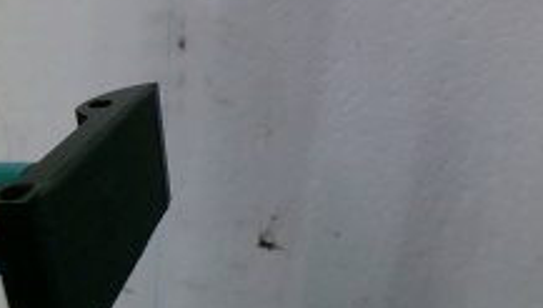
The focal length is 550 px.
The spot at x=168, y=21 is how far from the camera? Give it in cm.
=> About 19.3 cm.
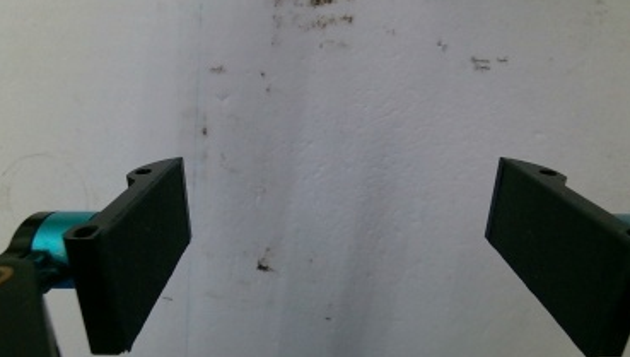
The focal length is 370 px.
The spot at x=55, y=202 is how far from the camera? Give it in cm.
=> About 20.2 cm.
